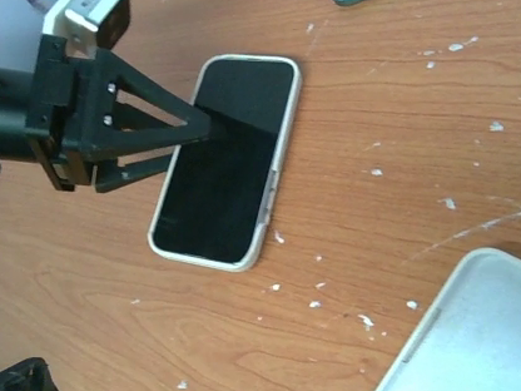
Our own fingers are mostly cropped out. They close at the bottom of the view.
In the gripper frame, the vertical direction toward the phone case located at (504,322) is down.
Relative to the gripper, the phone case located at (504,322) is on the right.
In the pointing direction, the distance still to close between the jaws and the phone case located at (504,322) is 4.1 inches.
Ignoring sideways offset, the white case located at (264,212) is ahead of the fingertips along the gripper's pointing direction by 8.1 inches.
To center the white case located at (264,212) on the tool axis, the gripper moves 0.6 inches to the left and 2.6 inches down.
